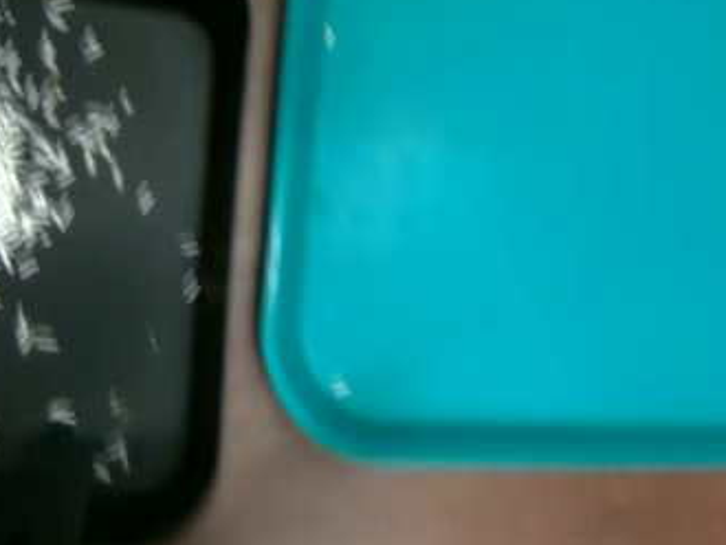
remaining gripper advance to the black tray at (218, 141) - 17.1 centimetres
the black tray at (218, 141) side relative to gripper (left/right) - Left
